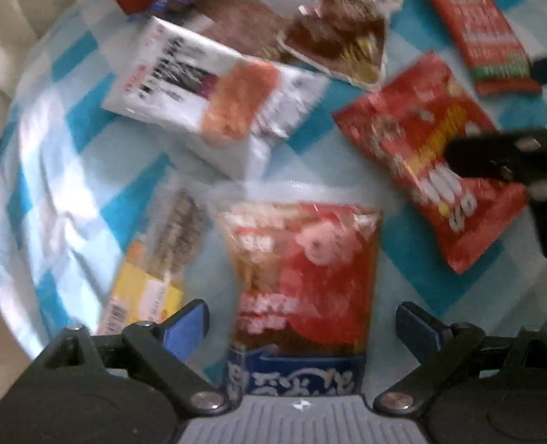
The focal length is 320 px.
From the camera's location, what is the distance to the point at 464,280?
5.61 inches

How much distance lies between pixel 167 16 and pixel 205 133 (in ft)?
0.449

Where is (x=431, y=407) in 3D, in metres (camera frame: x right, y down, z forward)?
(0.032, 0.038, 0.053)

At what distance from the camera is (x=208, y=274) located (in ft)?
0.520

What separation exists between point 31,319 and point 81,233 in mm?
94

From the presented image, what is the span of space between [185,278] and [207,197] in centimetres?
4.3

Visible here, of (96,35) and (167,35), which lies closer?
(167,35)

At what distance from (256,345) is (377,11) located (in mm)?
202

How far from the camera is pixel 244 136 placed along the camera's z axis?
15.2cm

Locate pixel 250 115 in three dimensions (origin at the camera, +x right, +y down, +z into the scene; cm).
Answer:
(-1.2, -5.2, 15.2)

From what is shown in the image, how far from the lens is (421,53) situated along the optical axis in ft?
0.560

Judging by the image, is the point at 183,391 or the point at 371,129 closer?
the point at 183,391

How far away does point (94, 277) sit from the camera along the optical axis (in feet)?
0.552

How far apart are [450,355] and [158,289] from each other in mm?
136

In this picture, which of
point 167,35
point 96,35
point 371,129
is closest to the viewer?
point 371,129

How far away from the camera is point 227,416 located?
5.6 centimetres

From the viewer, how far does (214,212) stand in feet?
0.499

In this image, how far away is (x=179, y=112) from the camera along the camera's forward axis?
16.2 centimetres

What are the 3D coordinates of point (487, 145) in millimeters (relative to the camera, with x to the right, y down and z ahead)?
(74, -27, 92)

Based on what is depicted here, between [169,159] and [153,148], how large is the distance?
0.016 metres

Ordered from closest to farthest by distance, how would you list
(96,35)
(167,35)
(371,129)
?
(371,129)
(167,35)
(96,35)

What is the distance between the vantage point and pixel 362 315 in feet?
0.450

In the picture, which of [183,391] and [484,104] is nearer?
[183,391]
